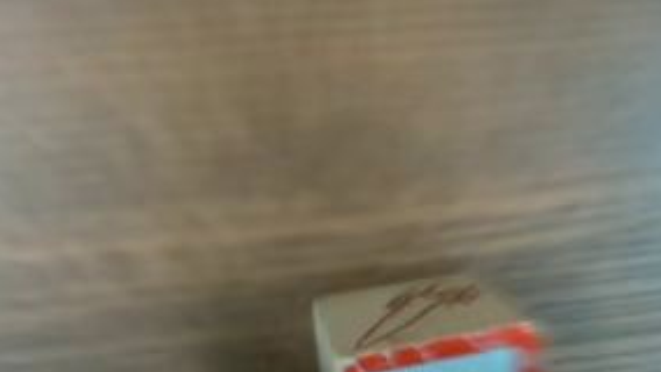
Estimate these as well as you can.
I'd like the distance from the camera to the surface at 103,15. -> roughly 12.8 centimeters
From this vantage point, how far off is the surface at 87,370? -> roughly 13.4 centimeters
How far from the camera would you say the surface at 631,212 is? -> roughly 14.3 centimeters
So how far away from us is the surface at 17,56 in this picture? -> roughly 12.7 centimeters
Has the surface at 659,15 got more than 10 centimeters of space between it and the camera? (Y/N) -> Y
Straight-line distance, the surface at 17,56 to the surface at 308,145? -> roughly 4.9 centimeters
